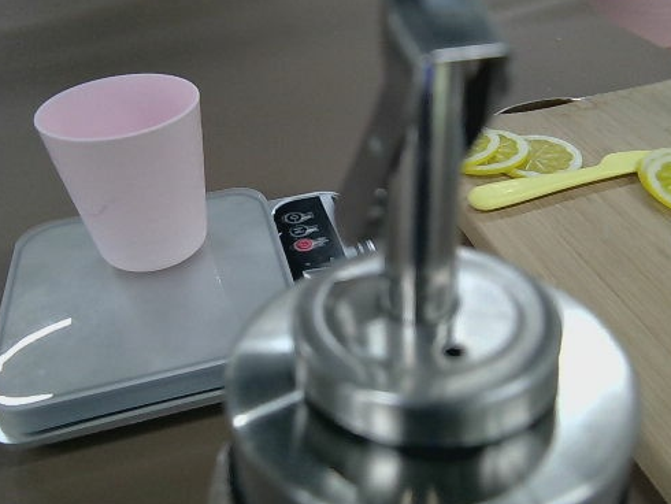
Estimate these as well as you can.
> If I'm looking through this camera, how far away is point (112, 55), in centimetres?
68.5 cm
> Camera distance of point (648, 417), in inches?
10.8 in
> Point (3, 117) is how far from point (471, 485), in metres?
0.600 m
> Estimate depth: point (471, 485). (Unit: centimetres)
10.7 cm
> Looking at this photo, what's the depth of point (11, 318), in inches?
12.3 in
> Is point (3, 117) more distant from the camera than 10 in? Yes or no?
Yes
